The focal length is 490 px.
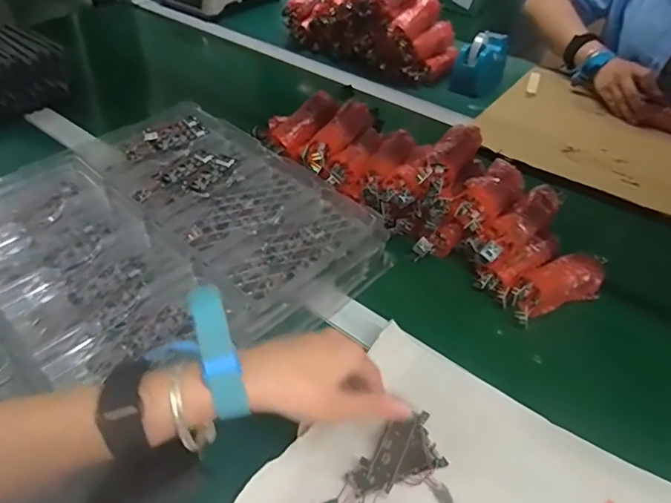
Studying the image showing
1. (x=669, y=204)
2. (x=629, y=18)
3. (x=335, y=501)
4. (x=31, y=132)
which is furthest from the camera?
(x=629, y=18)

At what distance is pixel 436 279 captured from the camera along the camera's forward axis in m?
0.610

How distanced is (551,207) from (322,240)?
26.5 cm

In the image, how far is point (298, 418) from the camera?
32.9 cm

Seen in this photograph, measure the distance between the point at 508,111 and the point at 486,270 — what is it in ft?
1.375

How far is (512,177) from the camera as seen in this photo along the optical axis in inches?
23.36

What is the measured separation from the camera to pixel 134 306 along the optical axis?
479mm

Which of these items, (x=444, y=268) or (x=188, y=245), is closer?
(x=188, y=245)

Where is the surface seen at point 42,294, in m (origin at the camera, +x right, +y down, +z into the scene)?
(-0.293, 0.043, 0.492)

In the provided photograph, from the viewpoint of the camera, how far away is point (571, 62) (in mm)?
924

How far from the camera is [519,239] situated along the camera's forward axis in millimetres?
538

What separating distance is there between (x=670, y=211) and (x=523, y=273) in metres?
0.271

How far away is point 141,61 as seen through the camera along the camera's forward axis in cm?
136.0

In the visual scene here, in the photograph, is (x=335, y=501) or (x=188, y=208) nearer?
(x=335, y=501)

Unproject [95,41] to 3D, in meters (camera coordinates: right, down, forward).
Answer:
(-0.664, -0.580, 1.358)

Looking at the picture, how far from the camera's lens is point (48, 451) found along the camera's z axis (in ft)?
1.009

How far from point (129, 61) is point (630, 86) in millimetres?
1226

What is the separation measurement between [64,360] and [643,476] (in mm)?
513

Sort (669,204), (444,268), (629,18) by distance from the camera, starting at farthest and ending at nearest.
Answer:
1. (629,18)
2. (669,204)
3. (444,268)

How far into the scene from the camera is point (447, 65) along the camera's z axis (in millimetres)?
933

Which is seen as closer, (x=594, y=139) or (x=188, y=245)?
(x=188, y=245)

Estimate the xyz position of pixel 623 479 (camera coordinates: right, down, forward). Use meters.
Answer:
(0.250, 0.199, 0.427)

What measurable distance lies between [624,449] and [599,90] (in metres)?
0.596
